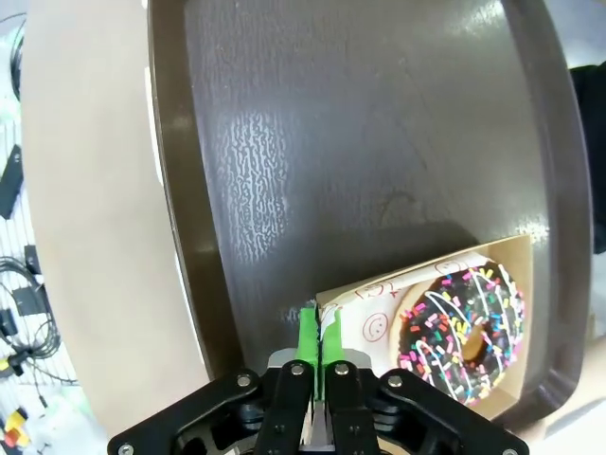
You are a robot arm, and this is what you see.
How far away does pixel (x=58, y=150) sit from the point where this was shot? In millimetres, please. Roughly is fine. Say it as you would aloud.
three hundred ninety-one millimetres

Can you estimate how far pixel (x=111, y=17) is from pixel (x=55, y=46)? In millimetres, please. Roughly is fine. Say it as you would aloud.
one hundred six millimetres

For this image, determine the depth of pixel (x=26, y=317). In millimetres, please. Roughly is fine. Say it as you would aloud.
five hundred fifty-one millimetres

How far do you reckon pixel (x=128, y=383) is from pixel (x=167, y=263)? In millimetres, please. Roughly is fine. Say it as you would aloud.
two hundred seven millimetres

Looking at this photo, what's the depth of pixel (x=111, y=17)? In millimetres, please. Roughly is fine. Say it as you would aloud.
three hundred seventy-one millimetres

